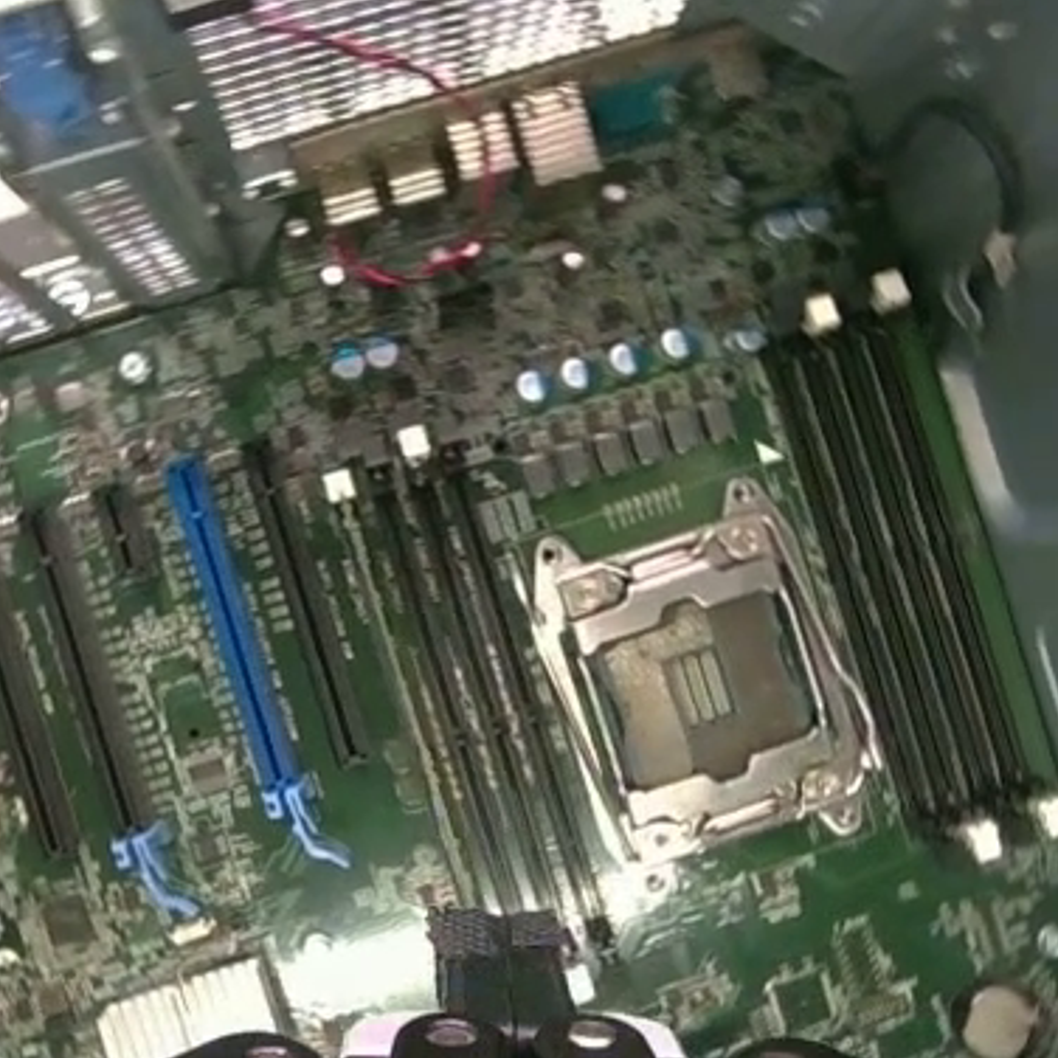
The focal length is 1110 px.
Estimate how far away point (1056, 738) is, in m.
0.311
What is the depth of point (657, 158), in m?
0.313
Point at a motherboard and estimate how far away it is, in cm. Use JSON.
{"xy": [279, 620], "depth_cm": 30.5}
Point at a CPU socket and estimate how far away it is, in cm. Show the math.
Location: (690, 651)
Edges: (578, 731), (826, 633)
Span in pixels = sqrt((826 - 578)^2 + (731 - 633)^2) = 267 px
Real span: about 7.5 cm
Depth = focal length * real span / span in pixels = 1110 * 7.5 / 267 = 31.2 cm
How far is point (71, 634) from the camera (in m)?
0.295
